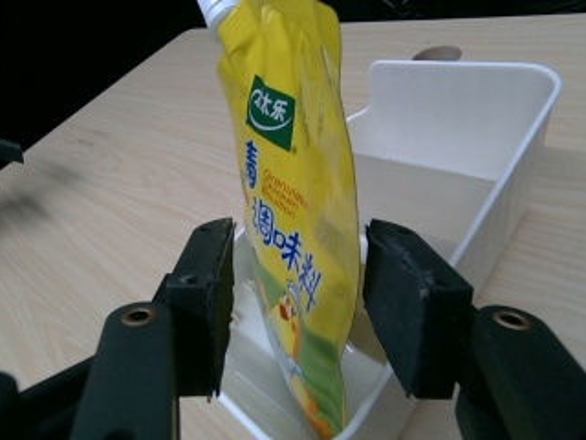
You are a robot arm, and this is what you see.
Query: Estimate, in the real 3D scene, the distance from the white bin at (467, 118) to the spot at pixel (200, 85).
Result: 0.421 meters
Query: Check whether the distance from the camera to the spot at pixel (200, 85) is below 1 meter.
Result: yes
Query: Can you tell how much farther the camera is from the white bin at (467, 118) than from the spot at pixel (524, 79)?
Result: About 0.038 meters.
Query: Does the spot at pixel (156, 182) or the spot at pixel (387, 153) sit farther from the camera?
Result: The spot at pixel (156, 182), by depth.
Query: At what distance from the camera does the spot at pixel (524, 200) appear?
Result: The depth is 0.253 meters.
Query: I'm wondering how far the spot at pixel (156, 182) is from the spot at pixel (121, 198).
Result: It's about 0.044 meters.
